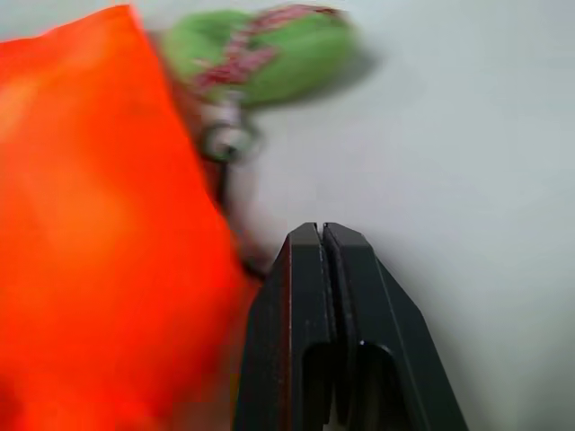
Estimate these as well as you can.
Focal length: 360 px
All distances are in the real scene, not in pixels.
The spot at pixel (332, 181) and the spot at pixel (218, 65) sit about 6.1 cm from each other.
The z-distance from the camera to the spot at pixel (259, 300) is 6.8 cm.
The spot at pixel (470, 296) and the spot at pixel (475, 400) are 2.5 cm apart.
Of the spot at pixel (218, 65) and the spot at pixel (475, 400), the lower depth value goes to the spot at pixel (475, 400).
